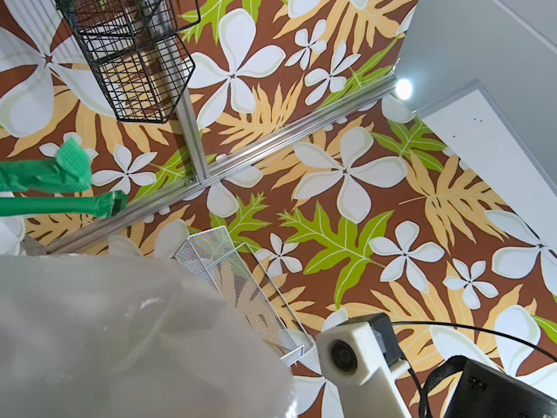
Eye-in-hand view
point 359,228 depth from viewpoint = 81.2 centimeters
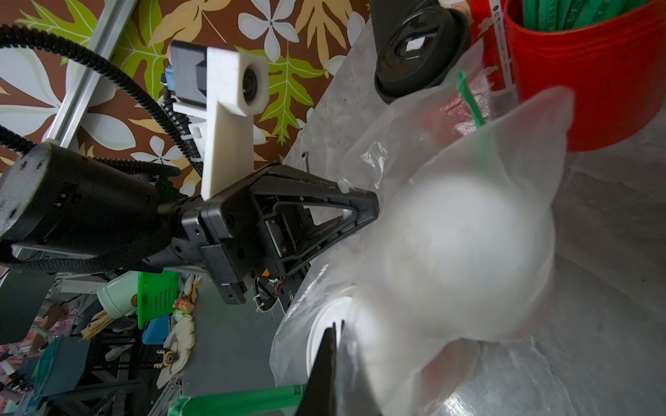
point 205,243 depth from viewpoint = 13.5 centimeters
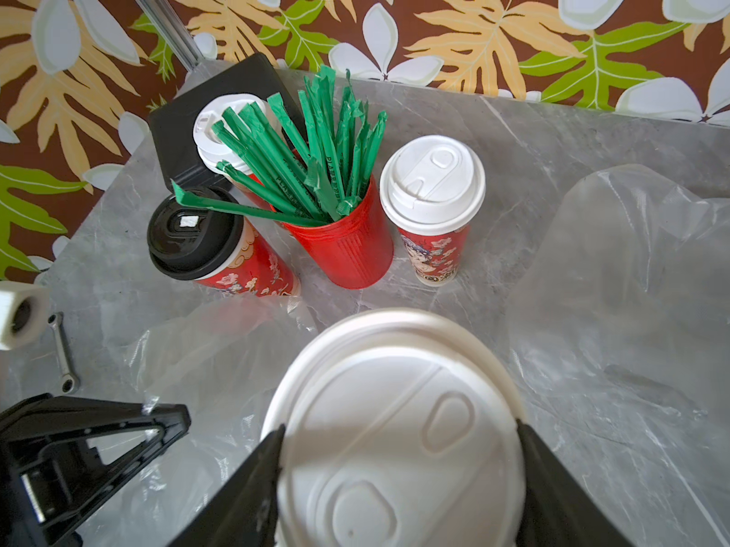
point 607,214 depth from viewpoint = 32.9 centimeters
